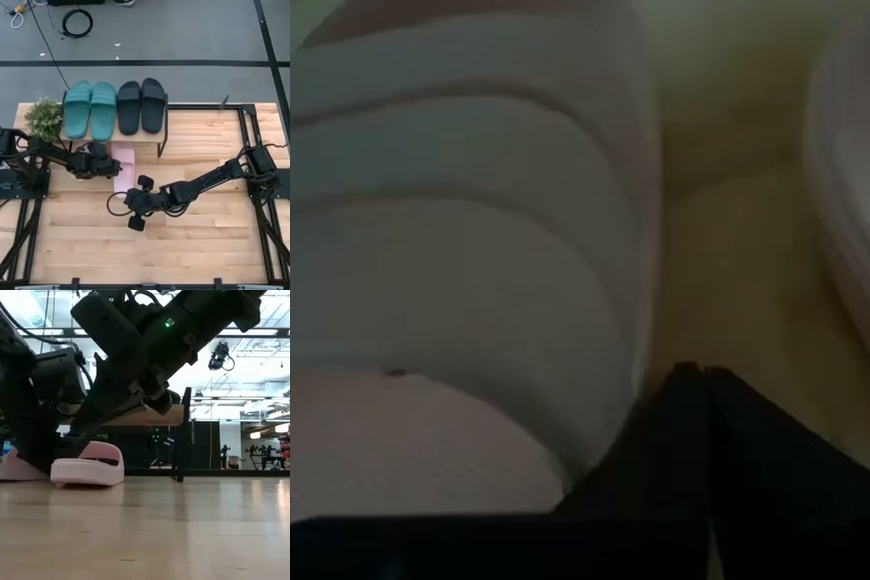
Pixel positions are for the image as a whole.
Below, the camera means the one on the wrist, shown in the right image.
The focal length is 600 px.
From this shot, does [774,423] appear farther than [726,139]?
No

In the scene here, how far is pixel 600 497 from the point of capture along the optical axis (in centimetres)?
6.1

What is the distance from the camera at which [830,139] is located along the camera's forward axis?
0.118 metres

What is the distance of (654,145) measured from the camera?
143 mm

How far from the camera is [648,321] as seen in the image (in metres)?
0.126

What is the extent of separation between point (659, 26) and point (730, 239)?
0.066 meters

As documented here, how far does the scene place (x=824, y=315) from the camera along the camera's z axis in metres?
0.119

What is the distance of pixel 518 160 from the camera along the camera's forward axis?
0.131 metres

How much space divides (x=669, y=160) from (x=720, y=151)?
12 millimetres

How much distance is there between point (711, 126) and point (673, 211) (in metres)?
0.025

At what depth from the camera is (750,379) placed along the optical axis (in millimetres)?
117

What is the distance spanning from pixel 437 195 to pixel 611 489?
0.083 metres

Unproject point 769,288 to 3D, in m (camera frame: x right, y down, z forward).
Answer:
(0.040, 0.000, 0.124)

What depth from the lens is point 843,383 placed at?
0.113 meters

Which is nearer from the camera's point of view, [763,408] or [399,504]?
[763,408]

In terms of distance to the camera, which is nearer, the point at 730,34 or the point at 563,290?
the point at 563,290

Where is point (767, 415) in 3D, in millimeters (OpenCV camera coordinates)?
(26, 17, 80)
